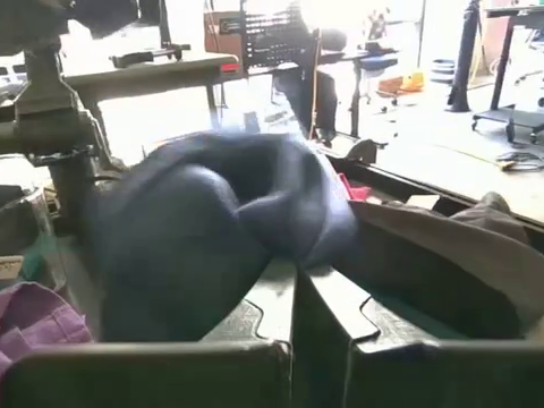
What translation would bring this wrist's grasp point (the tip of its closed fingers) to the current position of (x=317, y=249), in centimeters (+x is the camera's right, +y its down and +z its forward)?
(0.4, -0.6, -1.0)

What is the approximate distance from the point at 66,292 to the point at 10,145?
1.785 ft

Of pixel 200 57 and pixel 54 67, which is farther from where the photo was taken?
pixel 200 57

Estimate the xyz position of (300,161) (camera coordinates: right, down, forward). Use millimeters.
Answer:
(9, -14, 121)

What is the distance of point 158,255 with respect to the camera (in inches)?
4.62

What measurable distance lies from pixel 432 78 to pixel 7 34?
15.013 ft

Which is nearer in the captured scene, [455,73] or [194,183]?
[194,183]

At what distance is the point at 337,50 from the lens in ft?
9.023

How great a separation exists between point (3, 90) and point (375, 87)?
3742mm

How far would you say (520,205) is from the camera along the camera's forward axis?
84.33 inches

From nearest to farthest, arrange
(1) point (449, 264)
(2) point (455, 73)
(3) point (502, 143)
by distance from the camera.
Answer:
1. (1) point (449, 264)
2. (3) point (502, 143)
3. (2) point (455, 73)

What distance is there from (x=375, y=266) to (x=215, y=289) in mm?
194

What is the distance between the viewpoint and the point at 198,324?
0.112 m

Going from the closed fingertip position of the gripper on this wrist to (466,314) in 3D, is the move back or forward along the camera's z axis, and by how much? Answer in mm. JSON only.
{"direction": "forward", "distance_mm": 134}

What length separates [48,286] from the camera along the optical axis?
1.049 ft

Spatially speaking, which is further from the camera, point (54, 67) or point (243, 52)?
point (243, 52)

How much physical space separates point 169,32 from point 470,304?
4.250ft

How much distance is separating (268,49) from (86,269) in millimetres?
2149

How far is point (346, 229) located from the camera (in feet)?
0.349

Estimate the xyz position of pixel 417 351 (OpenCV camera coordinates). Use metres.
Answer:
(0.016, 0.016, 0.041)

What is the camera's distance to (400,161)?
9.373 ft

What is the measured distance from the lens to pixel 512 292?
0.227 meters

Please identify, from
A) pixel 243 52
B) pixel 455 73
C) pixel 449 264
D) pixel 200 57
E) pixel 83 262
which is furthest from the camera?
pixel 455 73

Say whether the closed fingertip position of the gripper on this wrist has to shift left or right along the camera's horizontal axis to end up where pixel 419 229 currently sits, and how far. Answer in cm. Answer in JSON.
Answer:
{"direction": "right", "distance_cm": 9.6}

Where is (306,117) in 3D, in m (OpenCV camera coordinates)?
(0.288, -0.725, 3.077)

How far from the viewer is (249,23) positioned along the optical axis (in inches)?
84.51

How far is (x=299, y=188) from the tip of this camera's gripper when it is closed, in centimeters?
2.4
